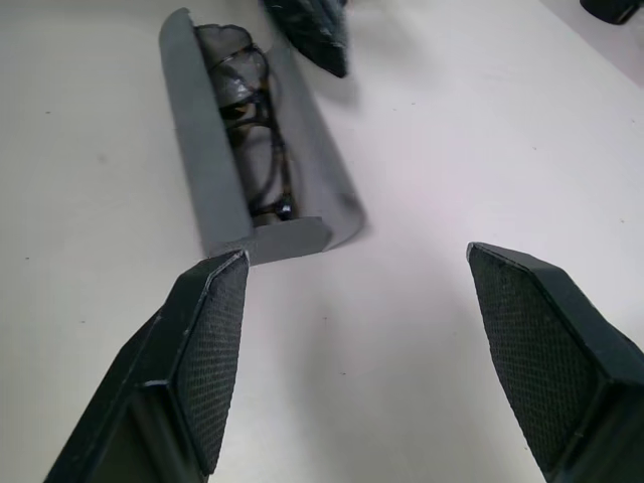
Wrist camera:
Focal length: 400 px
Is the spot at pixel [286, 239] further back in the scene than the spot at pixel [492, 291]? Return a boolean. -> True
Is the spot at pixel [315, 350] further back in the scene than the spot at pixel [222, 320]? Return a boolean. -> True
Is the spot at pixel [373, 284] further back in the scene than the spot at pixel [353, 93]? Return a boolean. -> False
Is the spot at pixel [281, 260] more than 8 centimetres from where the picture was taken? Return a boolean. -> True
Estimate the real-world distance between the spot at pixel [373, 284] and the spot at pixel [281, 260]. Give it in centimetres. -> The Euclidean distance from the spot at pixel [373, 284] to the spot at pixel [281, 260] measures 4.3 centimetres.
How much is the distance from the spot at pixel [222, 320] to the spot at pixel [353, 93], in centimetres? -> Straight-line distance, the spot at pixel [222, 320] to the spot at pixel [353, 93]: 20.7 centimetres.
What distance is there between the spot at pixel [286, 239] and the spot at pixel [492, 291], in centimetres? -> A string stretched from the spot at pixel [286, 239] to the spot at pixel [492, 291] would measure 9.8 centimetres.
